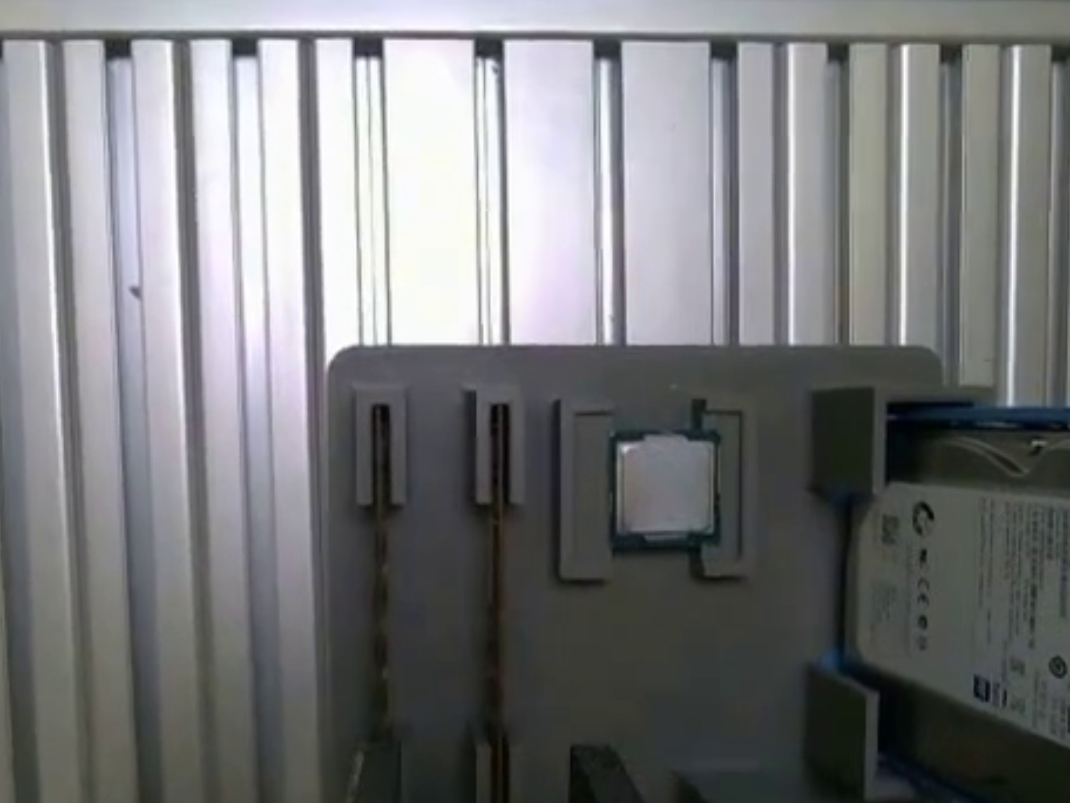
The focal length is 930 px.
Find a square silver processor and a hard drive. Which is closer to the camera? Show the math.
Square silver processor: pixel (662, 473), depth ≈ 29.2 cm
Hard drive: pixel (1007, 557), depth ≈ 23.1 cm
Depths: 23.1 < 29.2
Closer to the camera: hard drive
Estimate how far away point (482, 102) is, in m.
0.30
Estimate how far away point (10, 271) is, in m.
0.30
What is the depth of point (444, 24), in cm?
29.8
